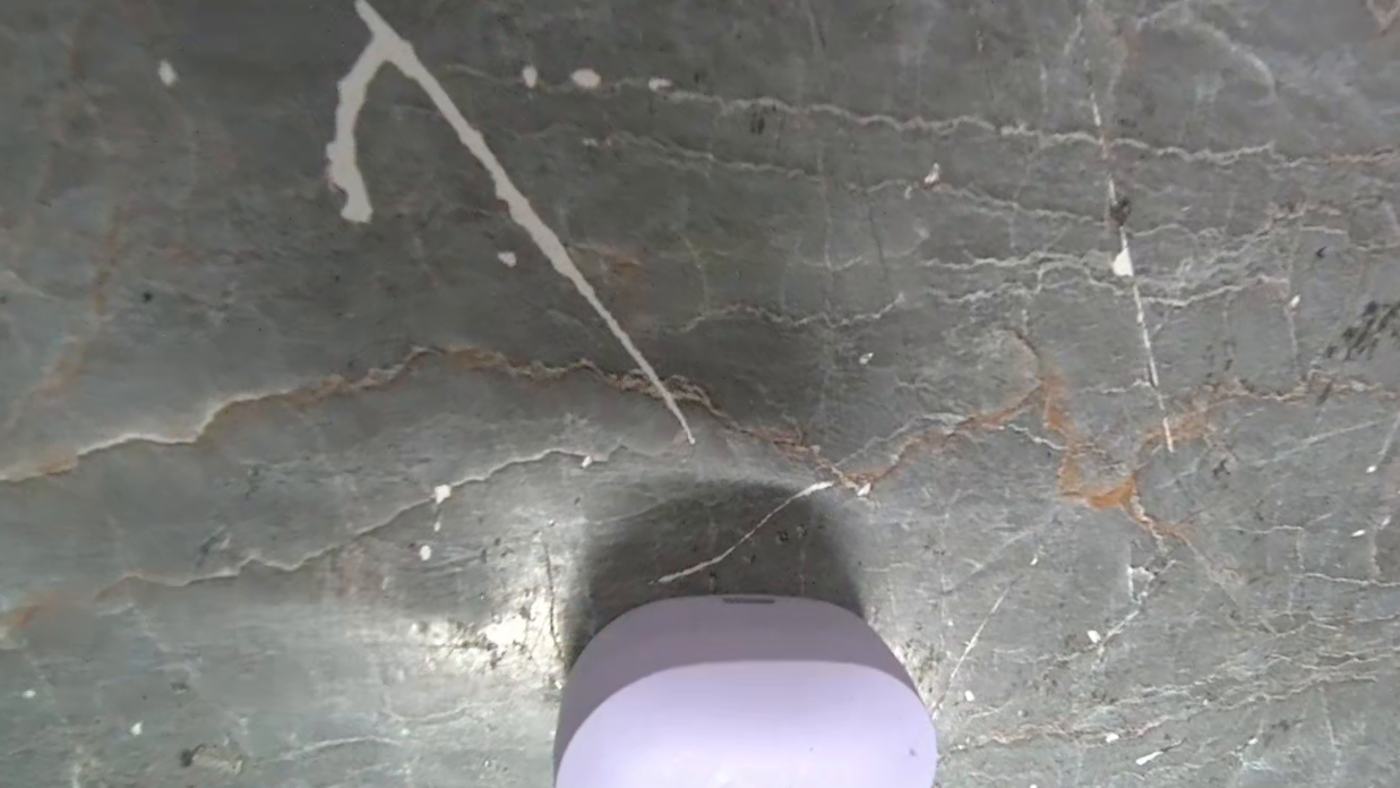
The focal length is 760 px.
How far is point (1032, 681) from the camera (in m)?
0.151
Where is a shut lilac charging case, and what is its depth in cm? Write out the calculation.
Pixel: (740, 747)
Endpoints: (553, 750), (936, 737)
Size in pixels = √((936 - 553)² + (750 - 737)²) = 383 px
Physical size ≈ 5.9 cm
Depth = focal length × physical size / size in pixels = 760 × 5.9 / 383 = 11.7 cm
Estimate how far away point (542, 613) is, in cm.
12.6
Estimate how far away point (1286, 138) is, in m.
0.126
